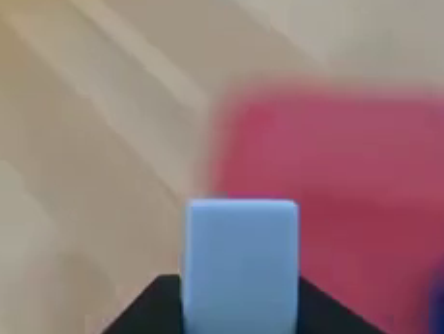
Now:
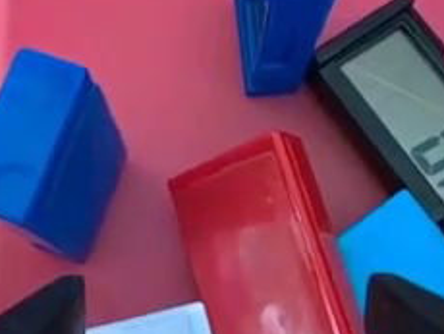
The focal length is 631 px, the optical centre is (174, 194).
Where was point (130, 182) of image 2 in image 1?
out of view
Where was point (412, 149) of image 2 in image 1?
out of view
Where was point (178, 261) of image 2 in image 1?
out of view
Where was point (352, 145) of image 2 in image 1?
out of view
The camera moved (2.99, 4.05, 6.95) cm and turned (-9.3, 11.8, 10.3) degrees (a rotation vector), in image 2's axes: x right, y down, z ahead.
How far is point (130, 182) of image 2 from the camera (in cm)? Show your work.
In image 1: out of view, so can't triangulate
Depth ≈ 18.5 cm
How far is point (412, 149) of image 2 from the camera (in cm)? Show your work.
In image 1: out of view, so can't triangulate
Depth ≈ 16.7 cm
